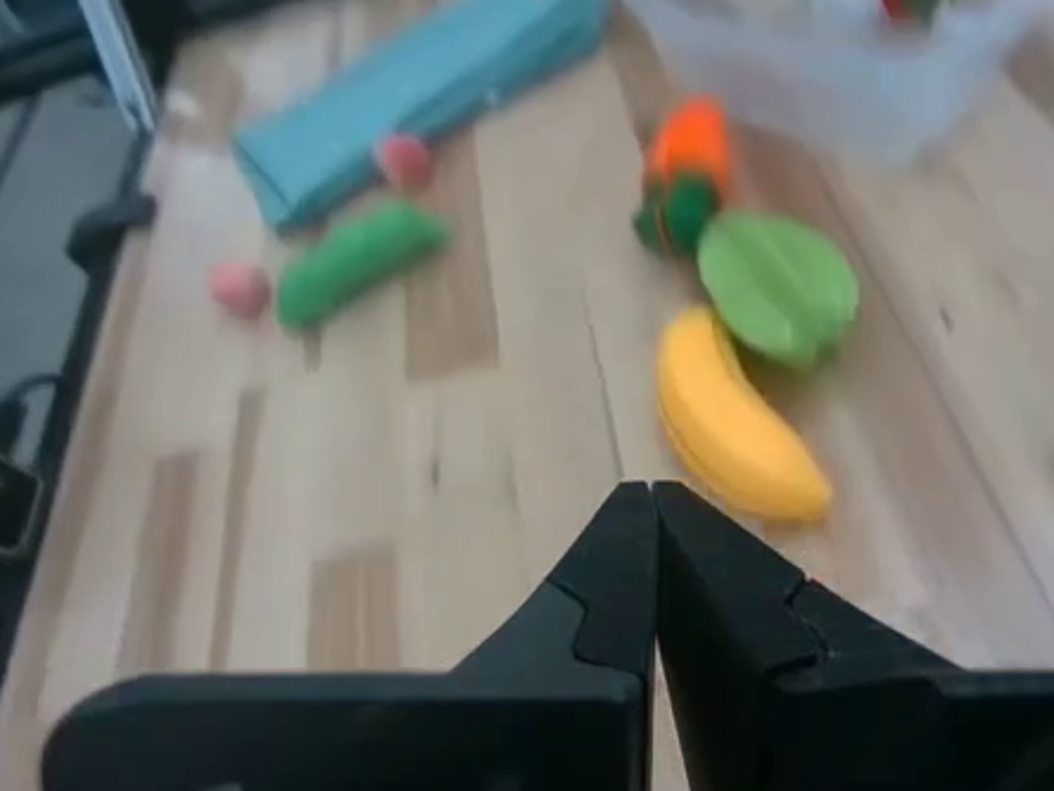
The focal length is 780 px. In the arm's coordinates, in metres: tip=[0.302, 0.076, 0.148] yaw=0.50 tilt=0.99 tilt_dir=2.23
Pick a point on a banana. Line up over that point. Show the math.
Banana: at (741, 447)
Where the gripper would land: (739, 729)
Gap right in the image ~ 0.012 m
Gap up in the image ~ 0.083 m
Image right, in the arm's axes = (cos(yaw), sin(yaw)) = (cos(0.50), sin(0.50)) = (0.878, 0.479)
Image up, in the arm's axes = (-sin(yaw), cos(yaw)) = (-0.479, 0.878)
Move = gap right * image right + gap up * image up = 0.012 * (0.878, 0.479) + 0.083 * (-0.479, 0.878) = (-0.029, 0.079) m
Goal = tip + move = (0.302, 0.076) + (-0.029, 0.079) = (0.273, 0.155) m
Length of the move = sqrt((-0.029)**2 + 0.079**2) = 0.084 m
Lined up before the move (within 0.02 m)? 0.084 >= 0.02, so no
